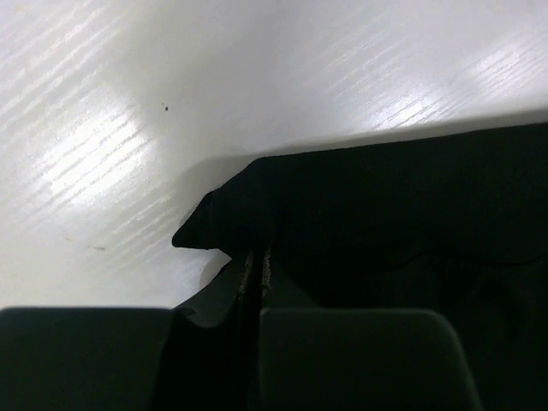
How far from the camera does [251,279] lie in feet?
0.329

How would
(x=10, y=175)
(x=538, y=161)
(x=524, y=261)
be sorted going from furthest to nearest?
(x=524, y=261) > (x=538, y=161) > (x=10, y=175)

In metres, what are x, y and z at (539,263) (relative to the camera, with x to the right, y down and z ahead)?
(0.148, 0.030, 0.185)

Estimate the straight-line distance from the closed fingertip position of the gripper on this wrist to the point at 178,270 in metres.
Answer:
0.038

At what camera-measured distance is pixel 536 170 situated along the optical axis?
163 millimetres

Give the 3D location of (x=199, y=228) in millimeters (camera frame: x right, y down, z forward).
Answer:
(-31, 8, 139)

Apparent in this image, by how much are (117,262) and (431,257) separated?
153 millimetres

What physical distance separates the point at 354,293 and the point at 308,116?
0.092m

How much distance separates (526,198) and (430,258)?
56mm

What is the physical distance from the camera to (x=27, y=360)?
31 mm

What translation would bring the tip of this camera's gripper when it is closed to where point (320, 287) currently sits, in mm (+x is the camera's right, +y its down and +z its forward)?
(29, 22, 15)

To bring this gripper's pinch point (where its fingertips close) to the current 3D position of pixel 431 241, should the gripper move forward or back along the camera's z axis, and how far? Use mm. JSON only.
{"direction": "forward", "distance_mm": 21}

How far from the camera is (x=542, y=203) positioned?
17.0 cm

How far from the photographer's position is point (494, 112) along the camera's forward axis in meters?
0.150

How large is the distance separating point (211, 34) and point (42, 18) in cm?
5.2

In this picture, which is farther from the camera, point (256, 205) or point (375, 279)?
point (375, 279)

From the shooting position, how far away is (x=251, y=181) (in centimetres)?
13.6

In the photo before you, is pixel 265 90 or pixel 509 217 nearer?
pixel 265 90

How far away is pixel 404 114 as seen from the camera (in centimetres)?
14.2

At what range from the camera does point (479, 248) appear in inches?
6.88

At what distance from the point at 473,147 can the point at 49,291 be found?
0.199 m

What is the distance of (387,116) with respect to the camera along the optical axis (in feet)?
0.461

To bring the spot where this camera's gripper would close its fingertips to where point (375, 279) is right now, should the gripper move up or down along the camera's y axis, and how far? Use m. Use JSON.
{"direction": "down", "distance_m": 0.019}

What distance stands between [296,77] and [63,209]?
103 mm

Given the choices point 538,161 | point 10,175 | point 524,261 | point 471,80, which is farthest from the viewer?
point 524,261

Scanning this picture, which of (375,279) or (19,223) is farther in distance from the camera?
(375,279)

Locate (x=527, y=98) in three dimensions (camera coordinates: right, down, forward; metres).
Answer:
(0.115, -0.050, 0.151)
